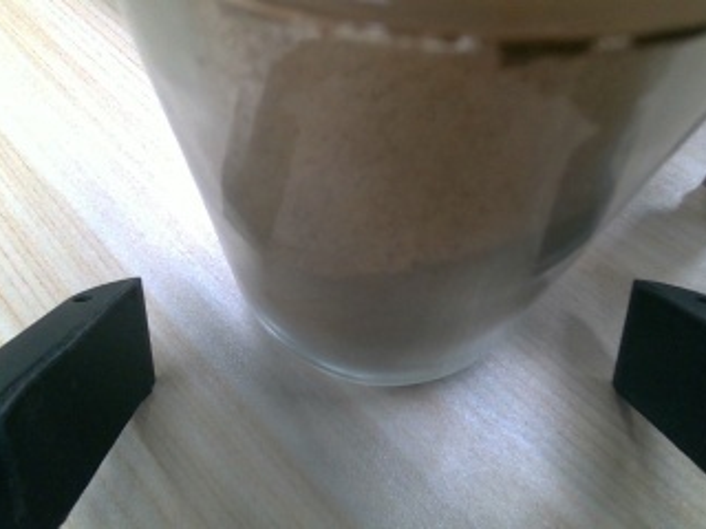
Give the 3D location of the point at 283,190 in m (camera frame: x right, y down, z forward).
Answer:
(-0.009, -0.010, 0.063)

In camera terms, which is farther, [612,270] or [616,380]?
[612,270]

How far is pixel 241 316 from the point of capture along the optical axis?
0.134m

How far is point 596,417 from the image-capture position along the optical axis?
123 mm

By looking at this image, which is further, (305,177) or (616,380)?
(616,380)

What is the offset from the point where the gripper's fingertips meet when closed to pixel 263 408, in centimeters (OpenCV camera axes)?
(-2.9, 3.1, 1.1)

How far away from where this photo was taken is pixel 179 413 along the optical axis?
0.123m

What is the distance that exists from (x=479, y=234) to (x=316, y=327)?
47 mm

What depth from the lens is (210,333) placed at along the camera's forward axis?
0.434 feet

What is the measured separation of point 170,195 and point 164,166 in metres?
0.012

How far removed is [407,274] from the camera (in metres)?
0.074

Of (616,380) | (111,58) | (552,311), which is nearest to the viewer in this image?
(616,380)

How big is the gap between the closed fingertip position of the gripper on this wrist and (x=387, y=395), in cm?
3.1

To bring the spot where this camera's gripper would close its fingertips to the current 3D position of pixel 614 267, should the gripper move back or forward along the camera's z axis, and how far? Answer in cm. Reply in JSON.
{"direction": "forward", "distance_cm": 2.8}

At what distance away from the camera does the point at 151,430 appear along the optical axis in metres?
0.117

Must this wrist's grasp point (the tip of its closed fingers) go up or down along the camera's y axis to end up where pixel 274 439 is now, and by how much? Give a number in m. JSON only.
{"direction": "down", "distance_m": 0.038}

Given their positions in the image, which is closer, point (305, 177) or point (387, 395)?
point (305, 177)

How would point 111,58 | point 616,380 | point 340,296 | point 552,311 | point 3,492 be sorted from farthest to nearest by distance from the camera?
point 111,58
point 552,311
point 616,380
point 340,296
point 3,492

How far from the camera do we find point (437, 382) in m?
0.127

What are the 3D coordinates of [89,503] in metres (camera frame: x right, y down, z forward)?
(-0.051, 0.046, 0.091)

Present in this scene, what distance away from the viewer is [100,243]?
14.4 cm

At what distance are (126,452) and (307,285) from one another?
5.8 cm

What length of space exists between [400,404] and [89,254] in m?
0.101

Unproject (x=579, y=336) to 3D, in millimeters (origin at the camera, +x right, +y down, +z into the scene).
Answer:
(62, 20, 132)

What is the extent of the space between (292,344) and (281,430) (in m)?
0.022

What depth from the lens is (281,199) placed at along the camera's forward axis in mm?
65

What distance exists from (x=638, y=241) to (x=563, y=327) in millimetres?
38
